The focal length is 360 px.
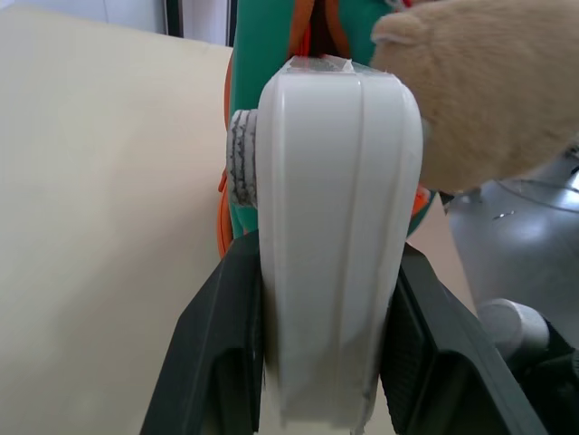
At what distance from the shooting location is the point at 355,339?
67mm

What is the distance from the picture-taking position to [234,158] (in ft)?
0.234

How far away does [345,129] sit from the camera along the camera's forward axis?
5.8 cm

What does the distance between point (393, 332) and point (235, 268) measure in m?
0.032

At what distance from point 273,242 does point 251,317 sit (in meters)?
0.013

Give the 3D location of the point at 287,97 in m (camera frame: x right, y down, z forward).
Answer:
(0.000, -0.020, 0.059)

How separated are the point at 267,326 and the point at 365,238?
26 millimetres

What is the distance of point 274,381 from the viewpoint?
0.241 feet

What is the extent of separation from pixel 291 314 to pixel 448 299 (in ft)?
0.092

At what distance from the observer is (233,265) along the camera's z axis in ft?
0.232

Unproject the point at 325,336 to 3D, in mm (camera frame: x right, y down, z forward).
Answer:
(7, 22, 67)

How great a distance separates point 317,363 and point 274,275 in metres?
0.021

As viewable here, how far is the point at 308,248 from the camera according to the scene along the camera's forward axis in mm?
61

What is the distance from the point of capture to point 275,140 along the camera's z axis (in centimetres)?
5.9

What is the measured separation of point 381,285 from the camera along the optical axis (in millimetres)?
63

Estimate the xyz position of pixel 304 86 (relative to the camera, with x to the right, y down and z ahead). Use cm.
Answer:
(0.3, -2.2, 6.0)

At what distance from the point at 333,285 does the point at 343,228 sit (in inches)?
0.42

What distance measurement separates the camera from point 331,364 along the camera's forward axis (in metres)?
0.070
